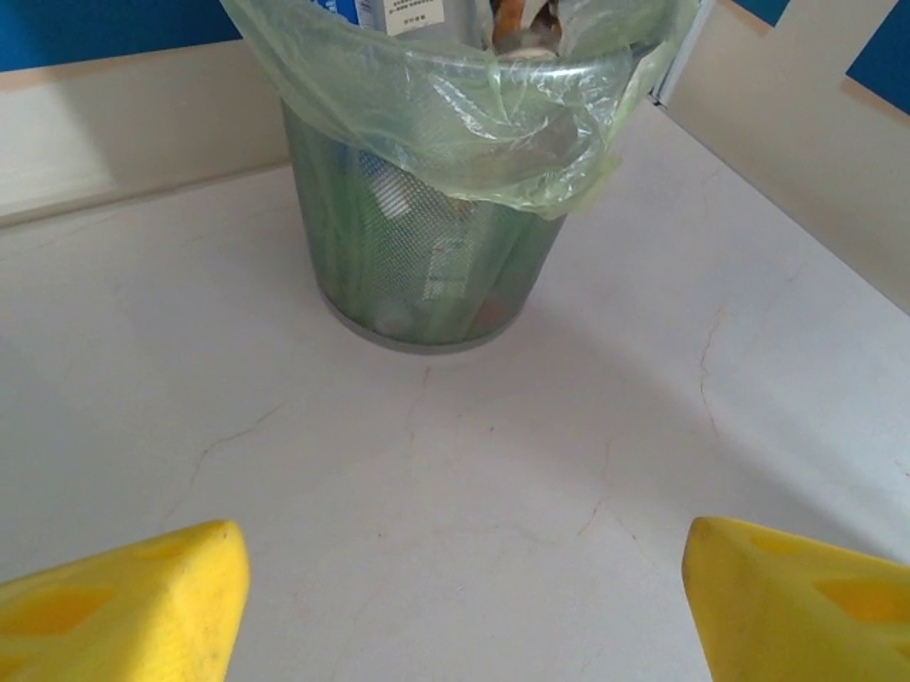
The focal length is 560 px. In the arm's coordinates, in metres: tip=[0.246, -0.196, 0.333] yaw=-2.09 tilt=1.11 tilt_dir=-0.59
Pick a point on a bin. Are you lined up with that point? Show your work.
Bin: pixel (428, 272)
Going straight down, the gripper lands: below the image
Error right in the image: about 0.004 m
Error up in the image: about 0.252 m
Image right, in the arm's axes = (cos(yaw), sin(yaw)) = (cos(-2.09), sin(-2.09)) = (-0.496, -0.868)
Image up, in the arm's axes = (-sin(yaw), cos(yaw)) = (0.868, -0.496)
Move = error right * image right + error up * image up = 0.004 * (-0.496, -0.868) + 0.252 * (0.868, -0.496) = (0.217, -0.128) m
Goal = tip + move = (0.246, -0.196) + (0.217, -0.128) = (0.463, -0.324) m
Distance to move = sqrt(0.217^2 + (-0.128)^2) = 0.252 m
Lined up (within 0.02 m)? 0.252 >= 0.02, so no
